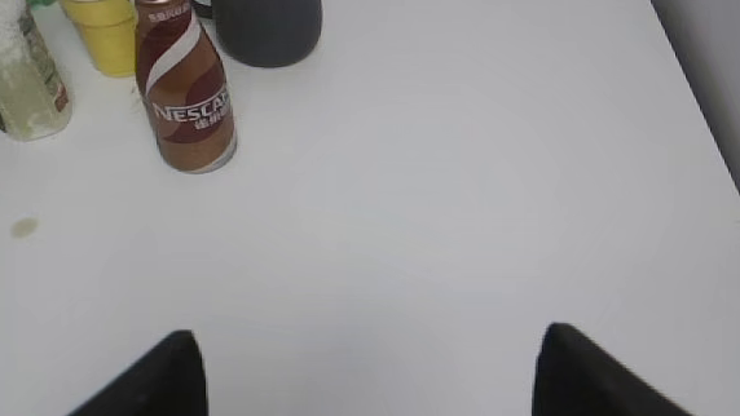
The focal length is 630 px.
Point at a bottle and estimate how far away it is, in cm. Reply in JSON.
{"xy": [180, 75], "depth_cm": 38.9}
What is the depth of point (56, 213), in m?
0.428
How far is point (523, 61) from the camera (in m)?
0.541
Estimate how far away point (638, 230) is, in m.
0.436
